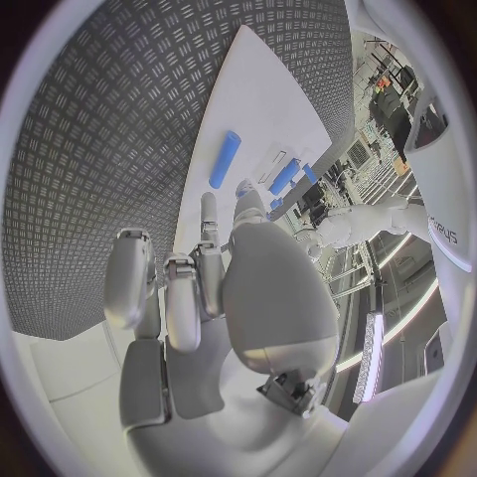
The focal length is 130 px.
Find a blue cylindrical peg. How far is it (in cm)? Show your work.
Pixel: (226, 158)
Edges: (213, 188), (234, 133)
Span in the image = √((234 − 213)² + (188 − 133)²) = 59 px
Real span ≈ 5.2 cm
Distance = focal length × real span / span in the image = 130 × 5.2 / 59 = 11.5 cm
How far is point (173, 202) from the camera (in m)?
0.14
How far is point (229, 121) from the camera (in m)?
0.10
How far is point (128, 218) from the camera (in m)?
0.11
